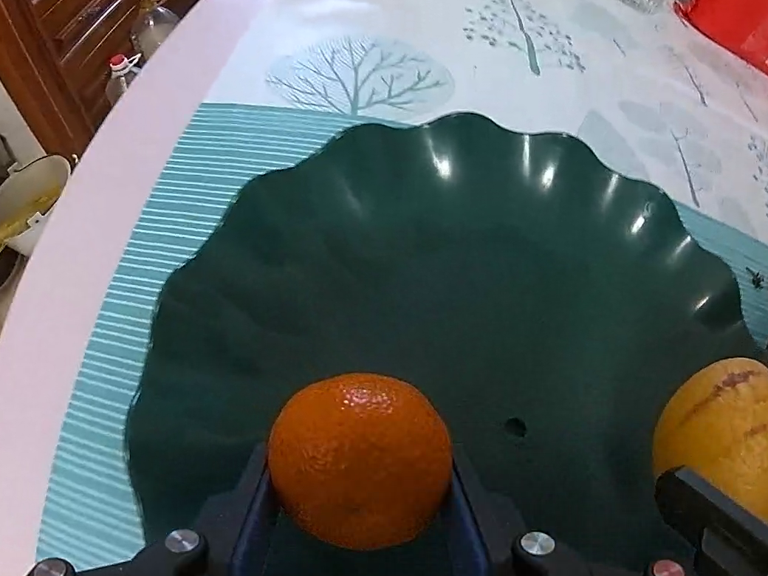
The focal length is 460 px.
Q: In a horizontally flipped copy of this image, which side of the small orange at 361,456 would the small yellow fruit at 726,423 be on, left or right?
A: Left
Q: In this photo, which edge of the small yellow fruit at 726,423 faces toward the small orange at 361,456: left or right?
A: Left
